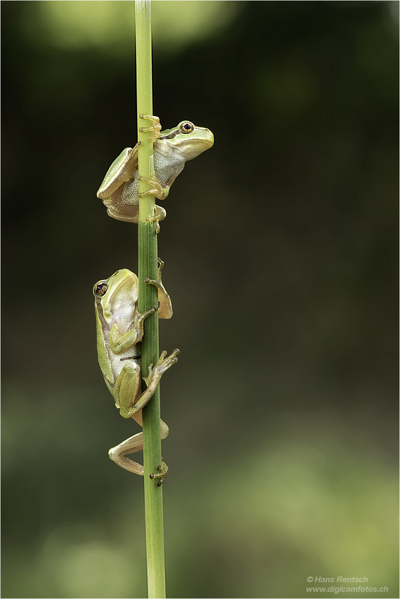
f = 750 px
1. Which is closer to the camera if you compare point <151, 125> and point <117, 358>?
Point <151, 125>
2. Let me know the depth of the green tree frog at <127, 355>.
~19.8 centimeters
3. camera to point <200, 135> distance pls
~18.1 centimeters
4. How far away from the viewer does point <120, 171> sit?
~17.6 centimeters
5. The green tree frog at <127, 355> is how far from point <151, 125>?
~6.3 centimeters
